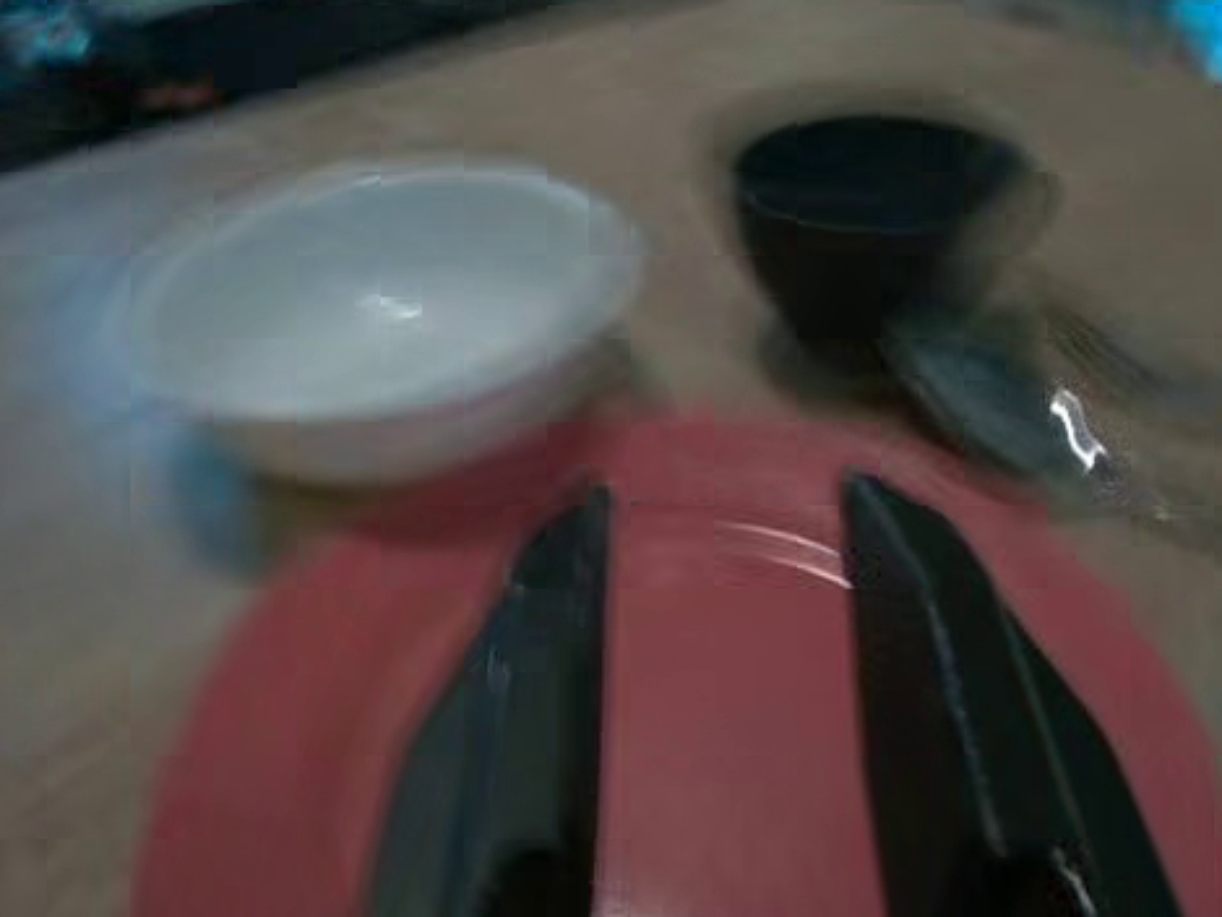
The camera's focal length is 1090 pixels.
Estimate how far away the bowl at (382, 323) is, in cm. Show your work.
Real size ~ 14.7 cm
Edge pixels: (131, 337), (620, 310)
Apparent size = sqrt((620 - 131)**2 + (337 - 310)**2) = 490 px
Depth = focal length * real size / apparent size = 1090 * 14.7 / 490 = 32.7 cm
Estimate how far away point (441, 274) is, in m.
0.38
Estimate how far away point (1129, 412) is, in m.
0.32
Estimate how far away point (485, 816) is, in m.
0.07
